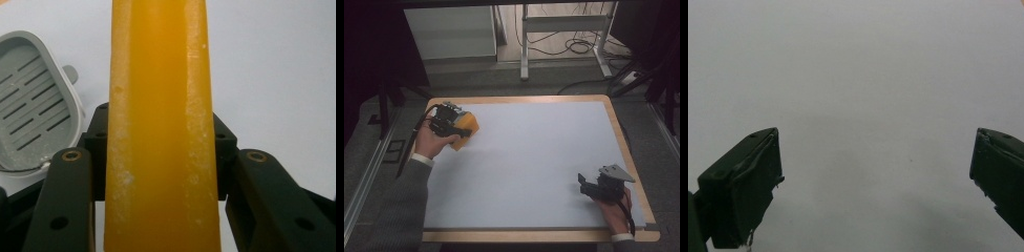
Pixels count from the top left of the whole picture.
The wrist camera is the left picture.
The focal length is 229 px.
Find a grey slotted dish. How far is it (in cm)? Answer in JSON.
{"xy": [13, 103], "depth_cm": 20.2}
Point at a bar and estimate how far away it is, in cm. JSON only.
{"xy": [161, 126], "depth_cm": 7.4}
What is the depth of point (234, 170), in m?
0.08
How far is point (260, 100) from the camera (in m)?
0.25
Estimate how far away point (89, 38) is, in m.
0.26
